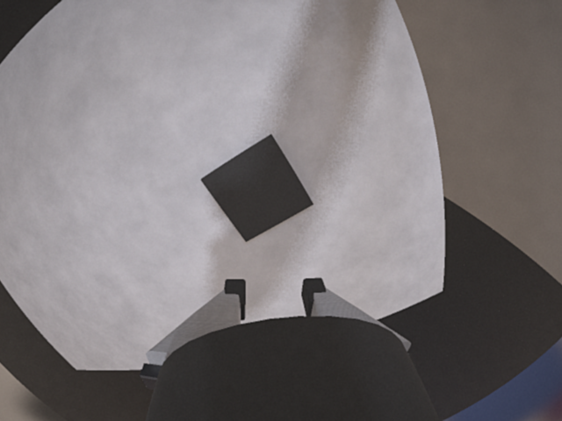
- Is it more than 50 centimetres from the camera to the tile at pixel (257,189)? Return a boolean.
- false
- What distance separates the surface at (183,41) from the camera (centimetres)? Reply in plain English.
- In this image, the depth of the surface at (183,41) is roughly 25.6 centimetres.
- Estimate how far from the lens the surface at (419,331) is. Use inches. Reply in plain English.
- The surface at (419,331) sits 57.6 inches from the camera.
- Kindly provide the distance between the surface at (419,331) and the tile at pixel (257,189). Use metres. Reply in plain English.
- The 3D distance between the surface at (419,331) and the tile at pixel (257,189) comes to 1.704 metres.
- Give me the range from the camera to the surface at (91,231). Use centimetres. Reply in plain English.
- The surface at (91,231) sits 34.2 centimetres from the camera.
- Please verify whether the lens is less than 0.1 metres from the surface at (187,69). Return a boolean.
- false
